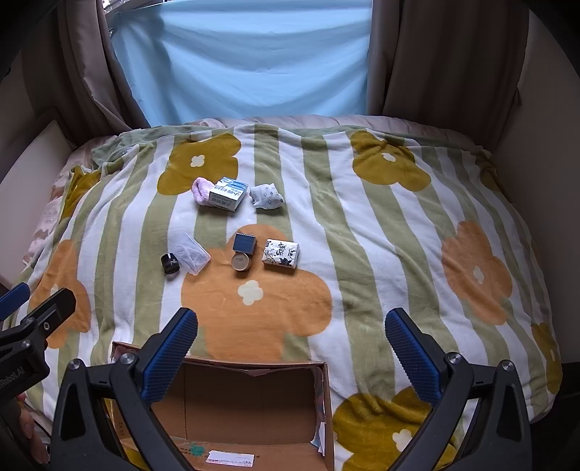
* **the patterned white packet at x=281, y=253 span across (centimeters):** 6.6
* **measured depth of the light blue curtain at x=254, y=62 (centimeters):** 66.9
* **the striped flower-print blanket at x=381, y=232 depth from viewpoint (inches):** 17.9
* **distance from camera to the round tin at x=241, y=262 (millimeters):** 405
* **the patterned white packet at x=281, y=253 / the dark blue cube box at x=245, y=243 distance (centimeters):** 7.0
